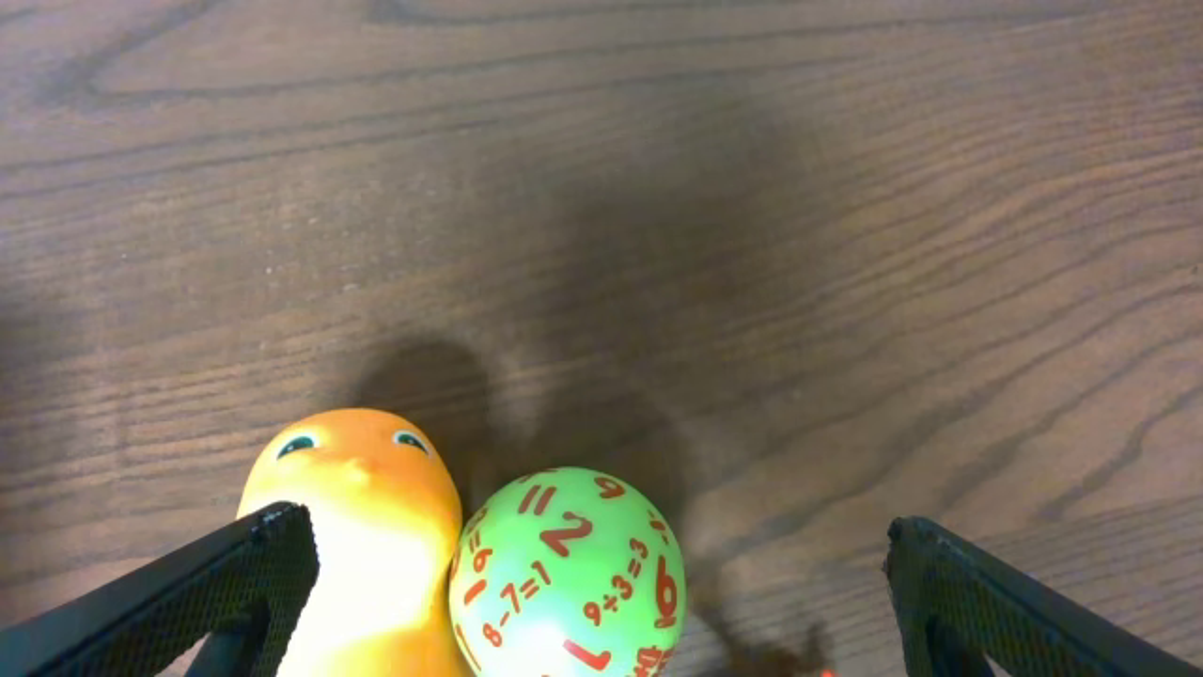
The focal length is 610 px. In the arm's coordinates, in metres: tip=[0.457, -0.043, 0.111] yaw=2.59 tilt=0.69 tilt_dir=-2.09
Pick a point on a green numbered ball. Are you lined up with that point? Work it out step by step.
Green numbered ball: pixel (566, 565)
Going straight down, the gripper lands at: (602, 538)
Gap right in the image: about -0.008 m
Gap up in the image: about -0.006 m
Image right, in the arm's axes = (cos(yaw), sin(yaw)) = (cos(2.59), sin(2.59)) = (-0.852, 0.524)
Image up, in the arm's axes = (-sin(yaw), cos(yaw)) = (-0.524, -0.852)
Move = gap right * image right + gap up * image up = -0.008 * (-0.852, 0.524) + (-0.006) * (-0.524, -0.852) = (0.010, 0.001) m
Goal = tip + move = (0.457, -0.043) + (0.010, 0.001) = (0.467, -0.042) m
Distance to move = sqrt(0.010^2 + 0.001^2) = 0.010 m
Lined up (within 0.02 m)? 0.010 < 0.02, so yes
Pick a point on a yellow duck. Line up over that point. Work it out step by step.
Yellow duck: pixel (352, 463)
Going straight down, the gripper lands at: (602, 538)
Gap right in the image: about -0.065 m
Gap up in the image: about 0.018 m
Image right, in the arm's axes = (cos(yaw), sin(yaw)) = (cos(2.59), sin(2.59)) = (-0.852, 0.524)
Image up, in the arm's axes = (-sin(yaw), cos(yaw)) = (-0.524, -0.852)
Move = gap right * image right + gap up * image up = -0.065 * (-0.852, 0.524) + 0.018 * (-0.524, -0.852) = (0.046, -0.049) m
Goal = tip + move = (0.457, -0.043) + (0.046, -0.049) = (0.503, -0.092) m
Distance to move = sqrt(0.046^2 + (-0.049)^2) = 0.067 m
Lined up before the move (within 0.02 m)? 0.067 >= 0.02, so no
